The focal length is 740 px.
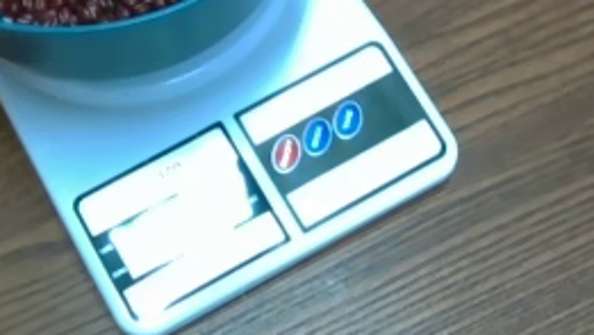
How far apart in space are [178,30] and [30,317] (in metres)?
0.13

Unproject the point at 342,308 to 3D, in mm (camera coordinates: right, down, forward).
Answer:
(17, 56, 293)

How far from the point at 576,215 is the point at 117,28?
7.84 inches

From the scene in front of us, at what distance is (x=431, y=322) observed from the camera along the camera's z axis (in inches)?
11.51

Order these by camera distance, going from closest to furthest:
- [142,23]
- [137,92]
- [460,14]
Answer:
[142,23], [137,92], [460,14]

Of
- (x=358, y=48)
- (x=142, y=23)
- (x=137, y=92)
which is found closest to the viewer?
(x=142, y=23)

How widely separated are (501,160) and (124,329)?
0.558 ft

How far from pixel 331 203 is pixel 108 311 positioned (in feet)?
0.32

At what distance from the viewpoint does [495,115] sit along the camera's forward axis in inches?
13.00

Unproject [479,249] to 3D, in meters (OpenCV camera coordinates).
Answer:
(0.072, 0.034, 0.305)

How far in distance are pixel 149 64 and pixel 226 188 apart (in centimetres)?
5.8

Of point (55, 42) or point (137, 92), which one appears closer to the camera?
point (55, 42)

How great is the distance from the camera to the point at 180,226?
11.20 inches

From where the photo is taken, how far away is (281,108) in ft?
1.00

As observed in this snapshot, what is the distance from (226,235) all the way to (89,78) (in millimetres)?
78

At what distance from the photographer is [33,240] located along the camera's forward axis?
29.8cm

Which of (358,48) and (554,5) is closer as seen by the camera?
(358,48)

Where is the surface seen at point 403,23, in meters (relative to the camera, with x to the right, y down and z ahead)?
(0.046, -0.063, 0.347)

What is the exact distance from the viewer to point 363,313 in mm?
292

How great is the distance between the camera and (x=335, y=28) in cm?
31.8

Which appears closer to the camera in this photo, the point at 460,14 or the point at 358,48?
the point at 358,48

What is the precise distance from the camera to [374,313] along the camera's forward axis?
29.2cm

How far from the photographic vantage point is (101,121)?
295 millimetres
